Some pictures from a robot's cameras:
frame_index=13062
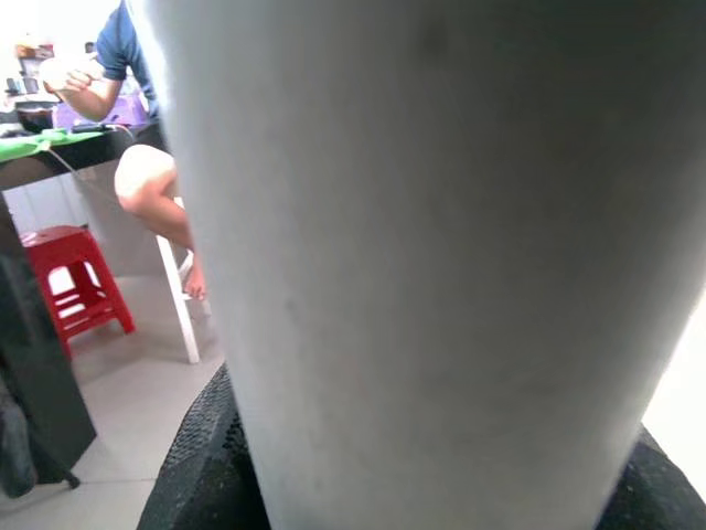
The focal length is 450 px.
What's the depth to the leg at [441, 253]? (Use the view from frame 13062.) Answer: 46 millimetres
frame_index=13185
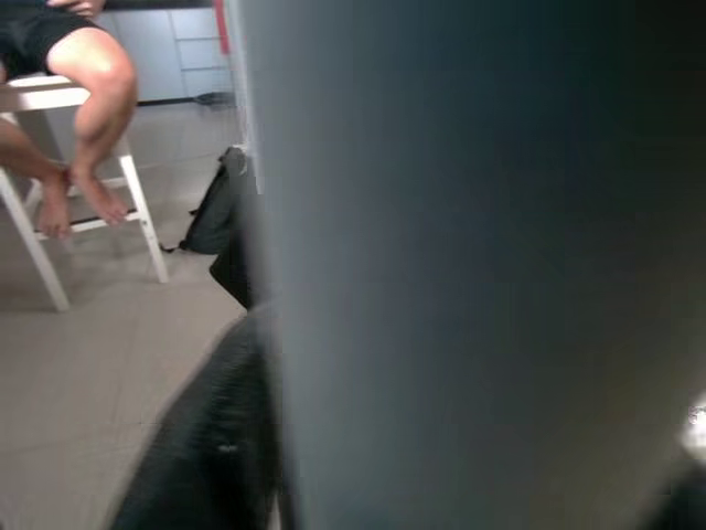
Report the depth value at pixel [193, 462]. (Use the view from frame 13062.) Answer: 62 millimetres
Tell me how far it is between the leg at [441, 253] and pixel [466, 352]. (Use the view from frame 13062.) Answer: 12 millimetres
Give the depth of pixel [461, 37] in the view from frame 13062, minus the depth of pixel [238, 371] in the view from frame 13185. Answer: -33 millimetres
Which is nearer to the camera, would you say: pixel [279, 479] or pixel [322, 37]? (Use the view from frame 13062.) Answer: Pixel [322, 37]
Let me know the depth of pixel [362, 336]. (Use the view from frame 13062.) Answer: 51 millimetres
